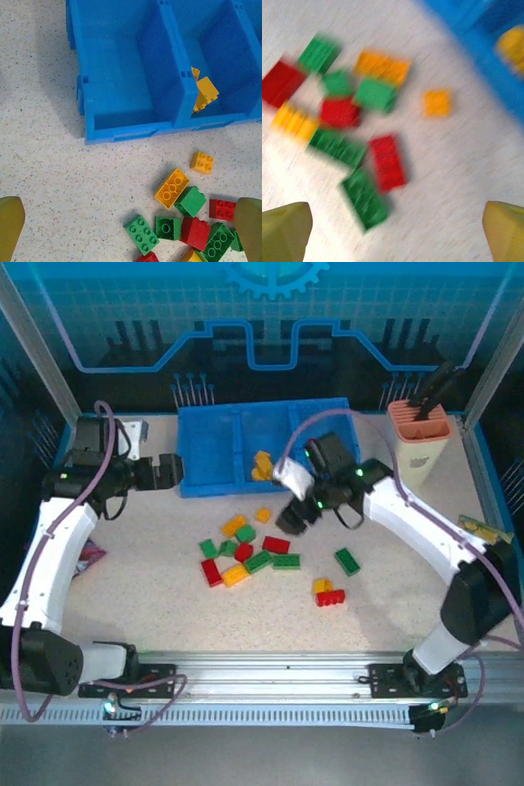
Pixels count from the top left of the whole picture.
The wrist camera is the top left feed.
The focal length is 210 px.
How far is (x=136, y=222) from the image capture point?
0.32 m

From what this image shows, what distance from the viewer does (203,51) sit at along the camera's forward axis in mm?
475

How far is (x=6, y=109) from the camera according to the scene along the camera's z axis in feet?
1.11

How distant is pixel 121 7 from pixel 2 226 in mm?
392

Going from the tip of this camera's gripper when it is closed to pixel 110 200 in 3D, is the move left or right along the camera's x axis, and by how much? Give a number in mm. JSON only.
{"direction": "left", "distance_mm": 31}

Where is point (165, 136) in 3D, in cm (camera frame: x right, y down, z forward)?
(6.3, 1.0, 40.0)

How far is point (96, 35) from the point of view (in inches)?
16.62

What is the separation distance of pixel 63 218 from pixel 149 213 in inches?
5.42

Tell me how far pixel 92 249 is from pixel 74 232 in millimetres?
37

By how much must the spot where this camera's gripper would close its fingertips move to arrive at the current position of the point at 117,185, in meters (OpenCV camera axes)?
(-0.021, 0.056, 0.258)

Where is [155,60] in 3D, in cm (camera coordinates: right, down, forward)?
(4.3, -12.4, 37.7)

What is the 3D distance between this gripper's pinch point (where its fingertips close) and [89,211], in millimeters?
259

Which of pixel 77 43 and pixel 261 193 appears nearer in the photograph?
pixel 77 43

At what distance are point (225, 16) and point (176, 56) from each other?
0.580ft

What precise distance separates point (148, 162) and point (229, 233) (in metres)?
0.17

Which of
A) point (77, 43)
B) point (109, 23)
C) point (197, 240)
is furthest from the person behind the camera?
point (109, 23)

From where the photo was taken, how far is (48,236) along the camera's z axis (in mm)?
303

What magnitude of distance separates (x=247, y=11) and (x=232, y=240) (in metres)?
0.44

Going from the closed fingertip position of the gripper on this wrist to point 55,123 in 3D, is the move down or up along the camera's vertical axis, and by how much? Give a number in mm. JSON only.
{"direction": "up", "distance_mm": 47}

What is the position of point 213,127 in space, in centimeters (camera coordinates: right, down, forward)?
(15.4, -0.7, 40.3)

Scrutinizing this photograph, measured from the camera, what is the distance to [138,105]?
1.318 feet

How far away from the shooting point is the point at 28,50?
37.9cm

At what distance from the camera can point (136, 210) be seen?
13.63 inches

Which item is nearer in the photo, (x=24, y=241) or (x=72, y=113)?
(x=24, y=241)

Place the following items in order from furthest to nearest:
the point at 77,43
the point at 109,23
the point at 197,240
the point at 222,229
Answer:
the point at 109,23 > the point at 222,229 > the point at 197,240 > the point at 77,43

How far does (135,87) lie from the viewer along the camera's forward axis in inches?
16.23
